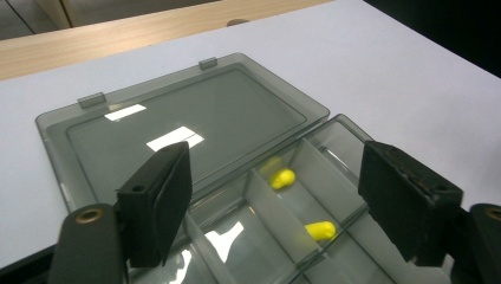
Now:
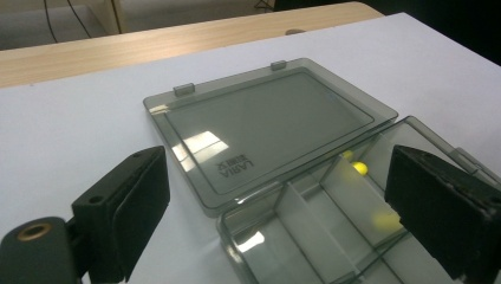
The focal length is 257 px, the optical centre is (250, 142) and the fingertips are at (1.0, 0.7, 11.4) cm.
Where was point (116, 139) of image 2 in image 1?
out of view
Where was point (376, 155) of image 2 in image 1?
[305, 159]
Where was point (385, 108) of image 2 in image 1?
[318, 106]
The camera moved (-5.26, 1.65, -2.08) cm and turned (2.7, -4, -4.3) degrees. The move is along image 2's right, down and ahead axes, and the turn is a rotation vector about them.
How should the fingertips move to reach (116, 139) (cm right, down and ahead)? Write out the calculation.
Same point in image 1: out of view, so can't triangulate
Estimated depth: about 21.2 cm
Right of the camera = (x - centre x) * depth / focal length = (116 - 250) * 21.2 / 257 = -11.1 cm
Down from the camera = (y - centre y) * depth / focal length = (139 - 142) * 21.2 / 257 = -0.2 cm
From the fingertips = (right, down, depth) - fingertips = (-11.1, -0.2, 21.2) - (1.0, 0.7, 11.4) = (-12.1, -0.9, 9.8) cm
Is that point where the fingertips would close? no
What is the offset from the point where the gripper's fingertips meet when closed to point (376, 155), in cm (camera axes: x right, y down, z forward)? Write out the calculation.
Same point in image 1: (305, 159)
Lens distortion: small
Without the rotation = (305, 159) rotated by (-2.7, 4, 4.3) degrees = (322, 176)
Shift in x = 322 - 376 = -54 px
Pixels from centre = 322 - 250 = 72 px
Depth = (focal length * move right - pixels from centre * move ahead) / shift = (257 * (-5.26) - 72 * (-2.08)) / (-54) = (-1351.82 - (-149.76)) / (-54) = -1202.06 / (-54) = 22.3 cm
Right of the camera = (x - centre x) * depth / focal length = (376 - 250) * 22.3 / 257 = 10.9 cm
Down from the camera = (y - centre y) * depth / focal length = (155 - 142) * 22.3 / 257 = 1.1 cm
From the fingertips = (right, down, depth) - fingertips = (10.9, 1.1, 22.3) - (1.0, 0.7, 11.4) = (9.9, 0.4, 10.9) cm
Is that point where the fingertips would close? no
